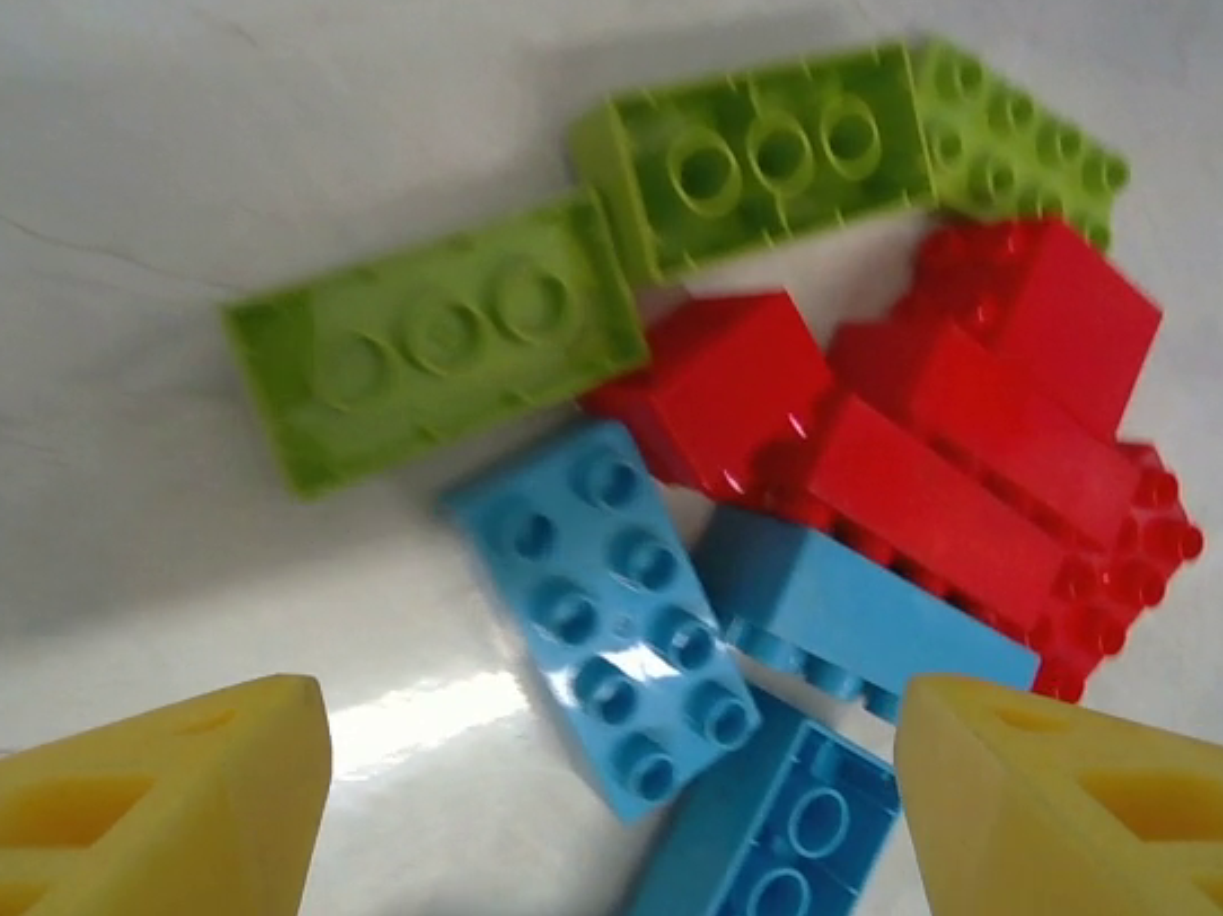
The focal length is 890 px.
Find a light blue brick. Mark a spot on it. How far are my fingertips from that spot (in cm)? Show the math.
Where the fingertips would meet: at (612, 721), depth ≈ 9.3 cm
Light blue brick: at (608, 610), depth ≈ 14.8 cm
Forward = object depth - fingertip depth = 14.8 - 9.3 = 5.5 cm
Right of the fingertips ≈ 0.0 cm
Down from the fingertips ≈ 0.2 cm
Total distance = √(forward² + right² + down²) = √(5.5² + 0.0² + 0.2²) = 5.5 cm
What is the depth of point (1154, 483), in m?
0.198
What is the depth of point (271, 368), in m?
0.132
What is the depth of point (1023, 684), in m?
0.171
